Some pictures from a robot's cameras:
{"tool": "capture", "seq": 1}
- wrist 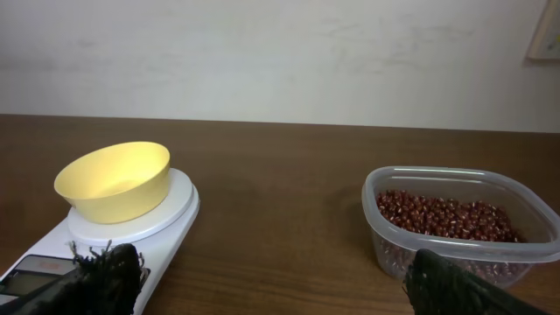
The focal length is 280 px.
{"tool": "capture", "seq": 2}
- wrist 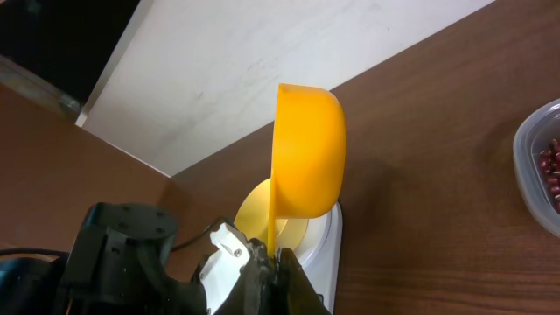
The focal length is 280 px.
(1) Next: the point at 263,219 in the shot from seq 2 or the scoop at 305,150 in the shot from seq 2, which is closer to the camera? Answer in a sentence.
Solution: The scoop at 305,150 in the shot from seq 2 is the nearer one.
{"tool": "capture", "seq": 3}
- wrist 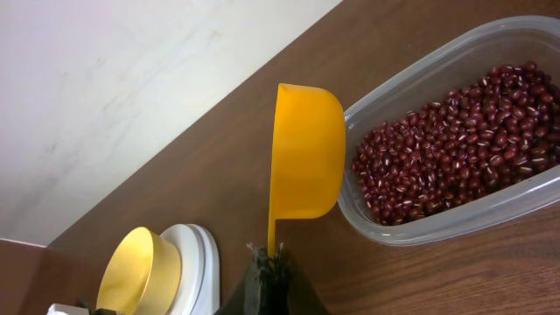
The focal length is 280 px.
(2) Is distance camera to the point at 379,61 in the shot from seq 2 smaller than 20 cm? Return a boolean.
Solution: false
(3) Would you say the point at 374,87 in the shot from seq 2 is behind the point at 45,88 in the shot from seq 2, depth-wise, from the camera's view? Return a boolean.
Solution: false
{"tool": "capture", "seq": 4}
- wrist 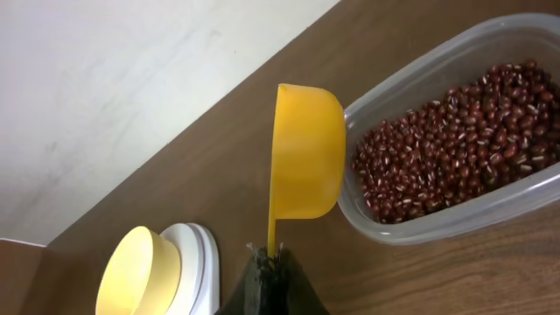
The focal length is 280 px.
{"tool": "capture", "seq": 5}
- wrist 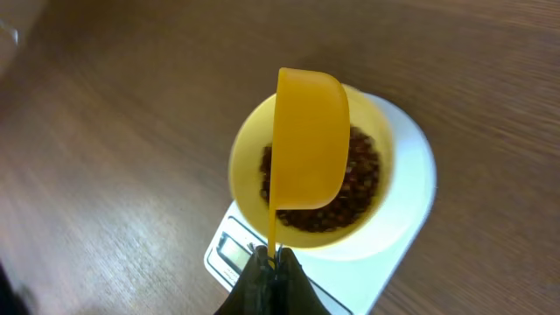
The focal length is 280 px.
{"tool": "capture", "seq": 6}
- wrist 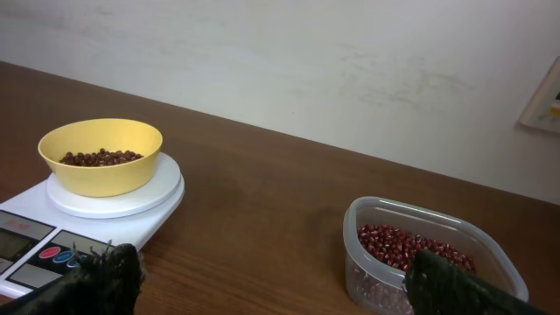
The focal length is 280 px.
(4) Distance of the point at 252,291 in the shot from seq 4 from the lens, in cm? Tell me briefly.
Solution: 6.3 cm from the camera.
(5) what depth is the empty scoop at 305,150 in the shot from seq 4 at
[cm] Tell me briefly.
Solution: Approximately 10.0 cm.
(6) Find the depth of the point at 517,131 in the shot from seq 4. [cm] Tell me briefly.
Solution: Maybe 17.5 cm.
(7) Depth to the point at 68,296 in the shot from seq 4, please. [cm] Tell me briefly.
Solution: 63.3 cm or so.
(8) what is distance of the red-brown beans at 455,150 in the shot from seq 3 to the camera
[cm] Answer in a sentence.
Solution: That's 19.4 cm.
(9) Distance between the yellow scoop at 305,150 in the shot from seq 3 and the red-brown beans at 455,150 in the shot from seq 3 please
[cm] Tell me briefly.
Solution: Around 14.6 cm, point to point.
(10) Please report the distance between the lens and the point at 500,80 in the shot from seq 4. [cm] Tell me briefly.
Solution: Close to 19.5 cm.
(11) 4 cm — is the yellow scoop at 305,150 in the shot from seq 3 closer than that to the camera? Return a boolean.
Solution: false
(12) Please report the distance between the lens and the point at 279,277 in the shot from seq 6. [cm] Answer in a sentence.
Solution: It's 30.0 cm away.
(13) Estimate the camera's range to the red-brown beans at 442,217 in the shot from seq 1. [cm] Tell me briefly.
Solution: Around 29.1 cm.
